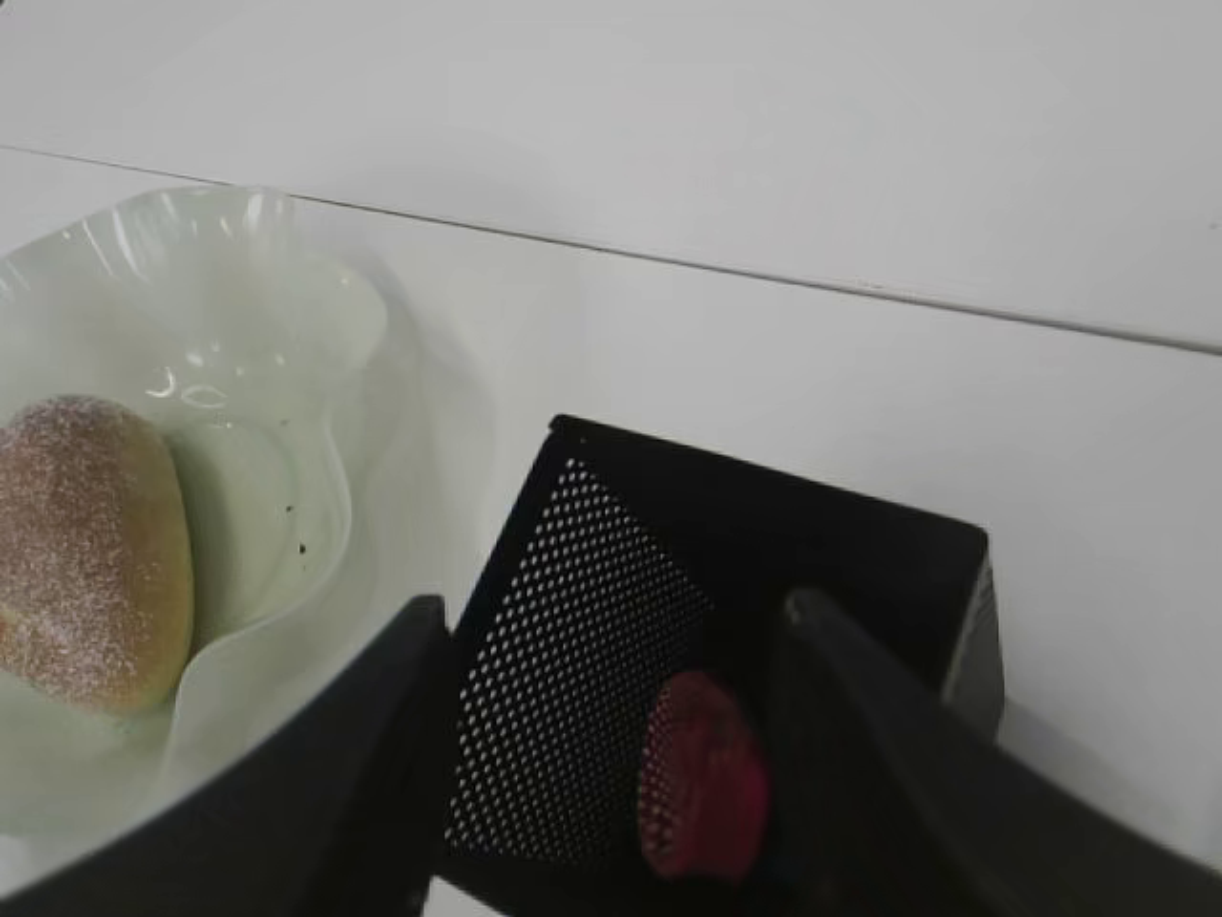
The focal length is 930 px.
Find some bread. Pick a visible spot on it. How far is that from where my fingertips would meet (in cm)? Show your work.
Where the fingertips would meet: pixel (605, 618), depth: about 12.1 cm
Bread: pixel (86, 545), depth: about 26.7 cm
Forward = object depth - fingertip depth = 26.7 - 12.1 = 14.6 cm
Right of the fingertips: about -14.8 cm
Down from the fingertips: about 1.0 cm
Total distance = sqrt(forward^2 + right^2 + down^2) = sqrt(14.6^2 + (-14.8)^2 + 1.0^2) = 20.8 cm
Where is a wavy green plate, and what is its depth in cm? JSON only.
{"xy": [251, 268], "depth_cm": 33.1}
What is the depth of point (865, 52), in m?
0.314
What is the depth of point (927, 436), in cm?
24.9
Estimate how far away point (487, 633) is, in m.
0.155
